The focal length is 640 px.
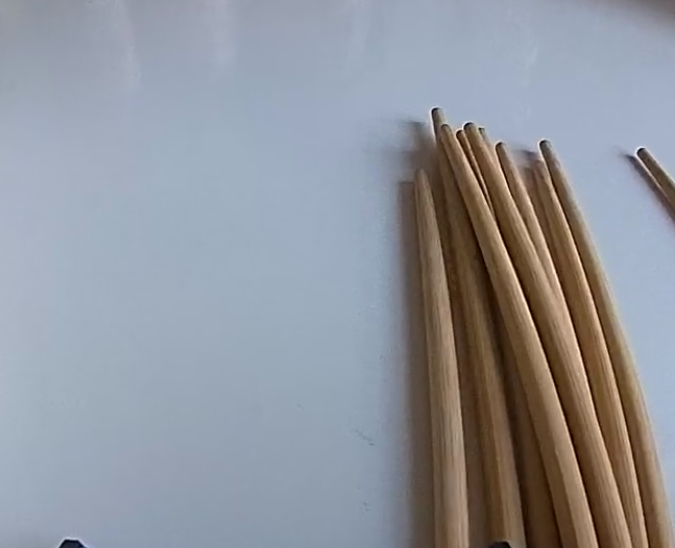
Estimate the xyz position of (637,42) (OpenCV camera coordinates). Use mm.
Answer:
(165, -134, 311)

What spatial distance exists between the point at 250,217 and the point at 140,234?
3.2cm

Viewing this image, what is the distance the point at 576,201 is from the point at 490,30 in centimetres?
12.9

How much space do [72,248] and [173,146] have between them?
5.3 cm

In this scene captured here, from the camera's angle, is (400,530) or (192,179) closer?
(400,530)

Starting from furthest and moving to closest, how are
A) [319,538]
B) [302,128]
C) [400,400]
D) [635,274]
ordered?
[302,128]
[635,274]
[400,400]
[319,538]

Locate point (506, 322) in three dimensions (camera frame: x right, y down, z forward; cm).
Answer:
(4.1, 1.1, 15.2)

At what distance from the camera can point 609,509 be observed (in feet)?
0.380

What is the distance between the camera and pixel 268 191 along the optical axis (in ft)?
0.629

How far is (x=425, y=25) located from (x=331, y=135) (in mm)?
110

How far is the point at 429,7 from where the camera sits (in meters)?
0.302

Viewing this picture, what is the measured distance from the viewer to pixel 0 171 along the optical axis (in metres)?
0.196

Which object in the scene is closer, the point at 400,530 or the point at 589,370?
the point at 400,530

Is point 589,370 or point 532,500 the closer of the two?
point 532,500

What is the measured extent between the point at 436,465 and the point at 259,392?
43mm

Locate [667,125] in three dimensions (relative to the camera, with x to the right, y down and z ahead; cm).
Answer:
(14.4, -7.0, 25.0)

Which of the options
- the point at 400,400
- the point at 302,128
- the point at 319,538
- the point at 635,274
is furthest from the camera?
the point at 302,128

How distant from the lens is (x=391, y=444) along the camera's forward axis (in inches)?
5.37

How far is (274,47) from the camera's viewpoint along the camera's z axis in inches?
10.21

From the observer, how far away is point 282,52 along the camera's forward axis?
25.6 cm

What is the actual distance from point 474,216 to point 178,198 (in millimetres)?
86

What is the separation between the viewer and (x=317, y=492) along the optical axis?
0.417ft

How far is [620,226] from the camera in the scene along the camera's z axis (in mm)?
196
